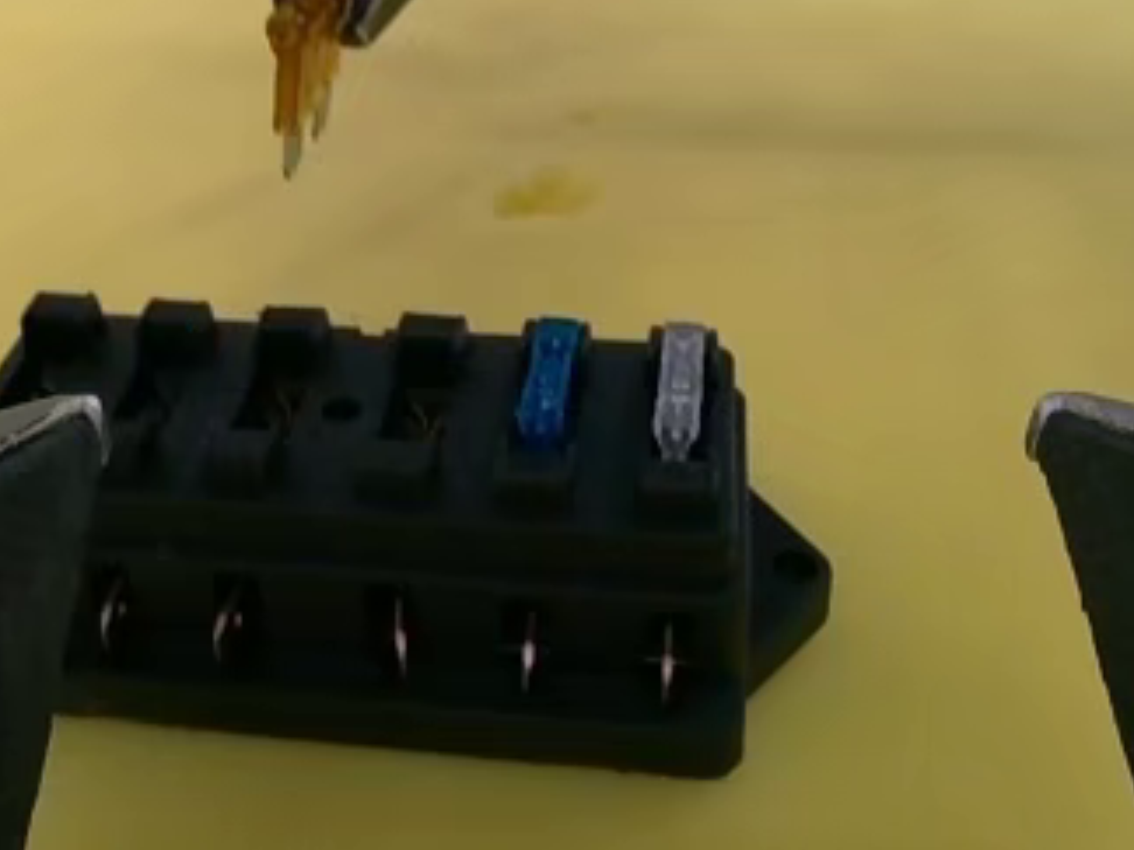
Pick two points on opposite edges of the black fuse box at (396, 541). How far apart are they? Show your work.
Physical size ≈ 4.7 cm
Edges: (385, 744), (409, 318)
Size in the image = sqrt((409 - 385)^2 + (744 - 318)^2) = 427 px
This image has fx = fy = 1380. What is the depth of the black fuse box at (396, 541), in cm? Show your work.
Distance = focal length * physical size / size in the image = 1380 * 4.7 / 427 = 15.2 cm
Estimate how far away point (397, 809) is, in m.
0.15
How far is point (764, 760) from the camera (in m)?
0.15
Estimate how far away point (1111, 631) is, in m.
0.09
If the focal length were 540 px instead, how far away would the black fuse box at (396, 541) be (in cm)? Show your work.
Distance = focal length * physical size / size in the image = 540 * 4.7 / 427 = 5.9 cm
